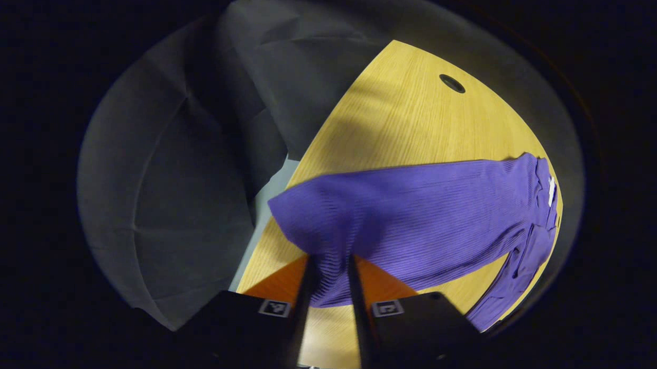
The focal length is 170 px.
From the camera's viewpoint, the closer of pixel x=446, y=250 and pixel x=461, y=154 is pixel x=446, y=250.
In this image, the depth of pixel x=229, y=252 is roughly 0.469 metres.
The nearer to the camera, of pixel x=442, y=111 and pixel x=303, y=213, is pixel x=303, y=213.
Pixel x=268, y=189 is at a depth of 0.740 metres.
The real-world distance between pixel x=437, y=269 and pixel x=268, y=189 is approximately 0.728 metres.
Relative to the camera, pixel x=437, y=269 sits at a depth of 0.135 metres.
